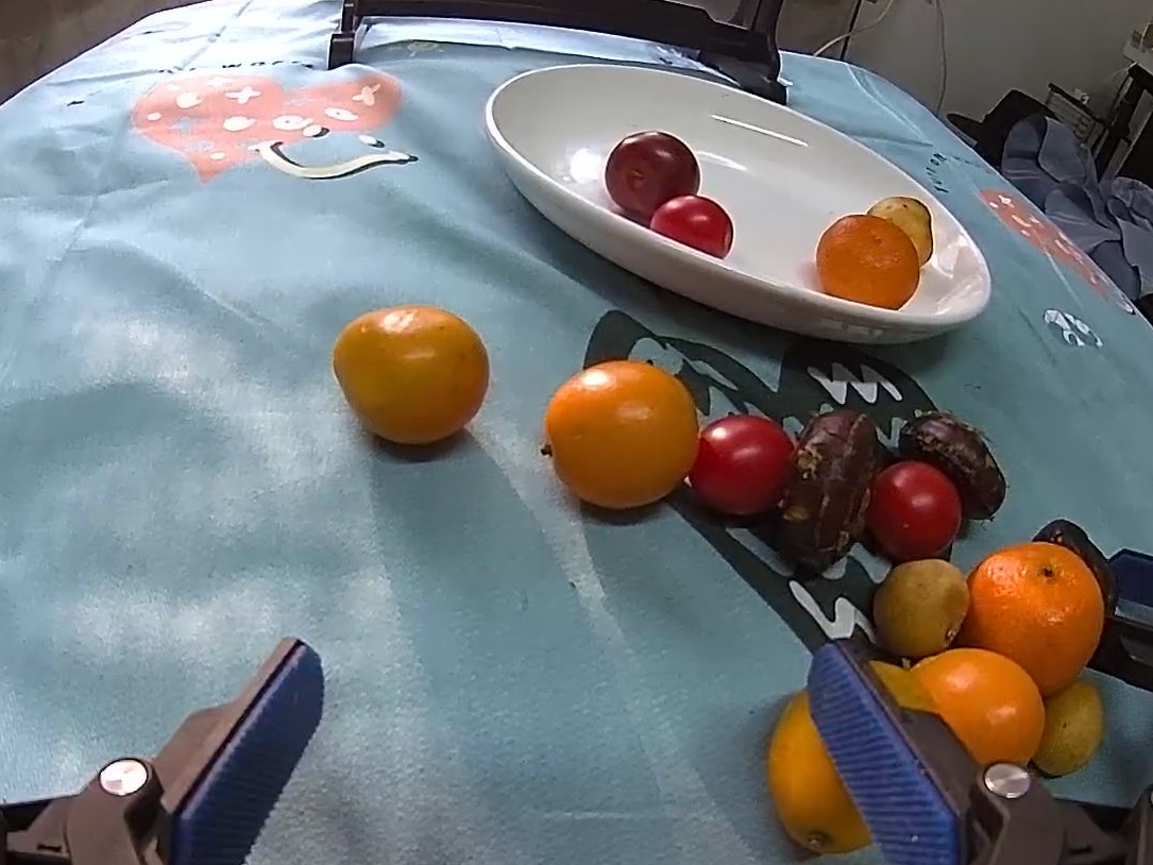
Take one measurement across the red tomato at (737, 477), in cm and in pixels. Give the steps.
True size ≈ 2.7 cm
Endpoints: (727, 514), (756, 416)
Size in the image = √((756 − 727)² + (514 − 416)²) = 102 px
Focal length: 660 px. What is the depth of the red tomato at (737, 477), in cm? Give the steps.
Distance = focal length × true size / size in the image = 660 × 2.7 / 102 = 17.5 cm
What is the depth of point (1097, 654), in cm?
14.2
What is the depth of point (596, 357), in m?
0.21
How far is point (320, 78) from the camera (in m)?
0.33
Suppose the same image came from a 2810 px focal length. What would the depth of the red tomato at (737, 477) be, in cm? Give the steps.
Distance = focal length × true size / size in the image = 2810 × 2.7 / 102 = 74.4 cm
